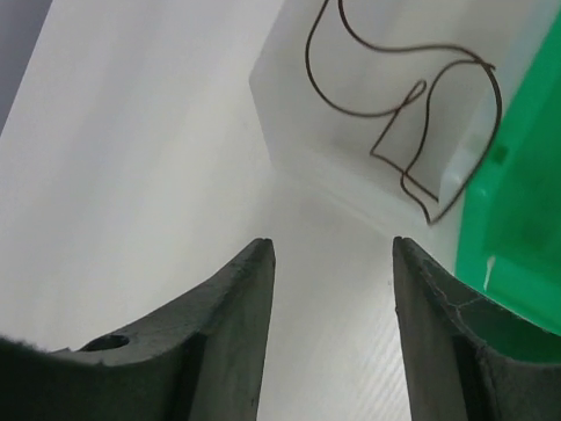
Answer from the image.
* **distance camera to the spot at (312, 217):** 31 cm
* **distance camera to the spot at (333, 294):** 30 cm
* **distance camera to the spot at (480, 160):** 18 cm
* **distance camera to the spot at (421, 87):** 28 cm
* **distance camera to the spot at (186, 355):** 7 cm
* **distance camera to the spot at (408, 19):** 28 cm
